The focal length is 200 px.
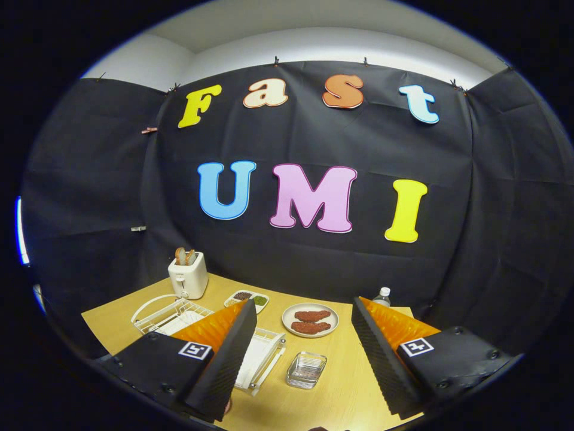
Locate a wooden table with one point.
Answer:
(336, 389)

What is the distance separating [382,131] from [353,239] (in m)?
0.562

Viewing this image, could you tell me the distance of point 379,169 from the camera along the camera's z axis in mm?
734

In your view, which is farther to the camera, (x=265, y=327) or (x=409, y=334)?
(x=265, y=327)

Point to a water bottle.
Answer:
[382,296]

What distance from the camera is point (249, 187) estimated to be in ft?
2.862

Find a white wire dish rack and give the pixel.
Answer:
(160, 311)

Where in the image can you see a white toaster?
[188, 276]

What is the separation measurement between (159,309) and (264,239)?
1.931ft

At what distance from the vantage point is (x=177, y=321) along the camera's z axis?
49.9cm

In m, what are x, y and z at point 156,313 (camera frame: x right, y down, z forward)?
(-0.438, 0.352, 0.455)

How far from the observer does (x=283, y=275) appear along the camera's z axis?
0.877 m

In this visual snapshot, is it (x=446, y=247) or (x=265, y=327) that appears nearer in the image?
(x=265, y=327)

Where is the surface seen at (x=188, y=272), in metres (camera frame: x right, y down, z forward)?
(-0.376, 0.237, 0.640)

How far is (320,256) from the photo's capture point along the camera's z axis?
827 millimetres

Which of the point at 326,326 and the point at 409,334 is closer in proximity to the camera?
the point at 409,334

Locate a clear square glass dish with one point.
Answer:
(306,370)

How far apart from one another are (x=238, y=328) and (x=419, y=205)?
0.868m

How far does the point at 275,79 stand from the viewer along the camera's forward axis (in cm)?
78.7

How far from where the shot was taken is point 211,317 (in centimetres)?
10.2

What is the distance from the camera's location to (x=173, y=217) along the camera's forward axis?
1016 mm

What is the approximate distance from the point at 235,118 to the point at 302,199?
1.924 feet

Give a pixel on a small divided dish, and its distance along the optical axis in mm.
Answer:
(247,294), 745 mm
